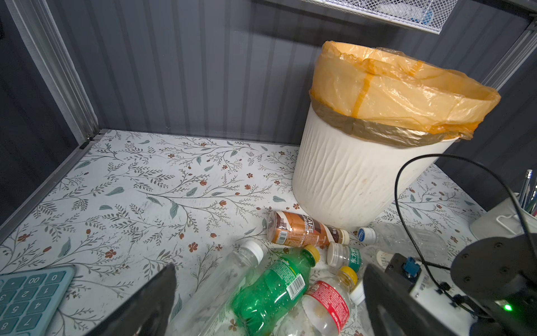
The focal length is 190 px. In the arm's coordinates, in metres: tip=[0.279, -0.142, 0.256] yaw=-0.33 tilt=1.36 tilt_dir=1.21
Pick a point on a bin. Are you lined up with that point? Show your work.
Bin: pixel (348, 180)
Spot straight below the gripper: below the image
Gap right in the image ≈ 0.161 m
Gap up in the image ≈ 0.202 m
Image right, in the arm's axes = (cos(yaw), sin(yaw)) = (cos(-0.33), sin(-0.33)) = (0.946, -0.324)
Image up, in the arm's axes = (-sin(yaw), cos(yaw)) = (0.324, 0.946)
Move = gap right * image right + gap up * image up = 0.161 * (0.946, -0.324) + 0.202 * (0.324, 0.946) = (0.218, 0.139) m
New position = tip + move = (0.279, -0.142) + (0.218, 0.139) = (0.497, -0.003) m
Length of the move = sqrt(0.218^2 + 0.139^2) = 0.259 m
Lined up (within 0.02 m)? 0.259 >= 0.02, so no
